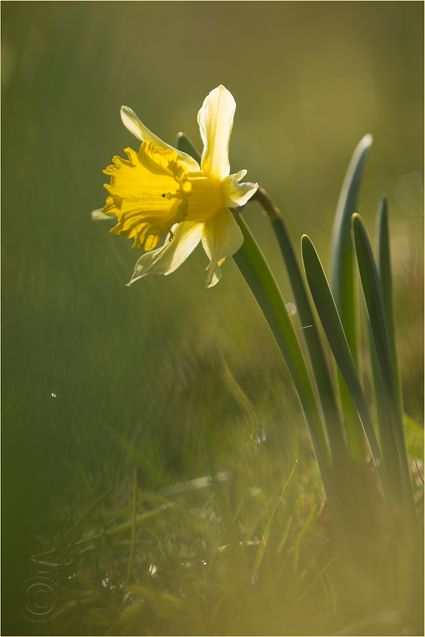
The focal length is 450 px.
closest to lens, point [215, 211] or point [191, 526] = Point [215, 211]
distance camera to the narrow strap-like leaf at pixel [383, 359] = 14.6 centimetres
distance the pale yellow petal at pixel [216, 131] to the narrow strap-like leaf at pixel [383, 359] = 9.1 centimetres
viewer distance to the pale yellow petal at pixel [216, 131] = 14.1 centimetres
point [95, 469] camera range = 18.4 centimetres
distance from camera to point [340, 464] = 16.0 centimetres
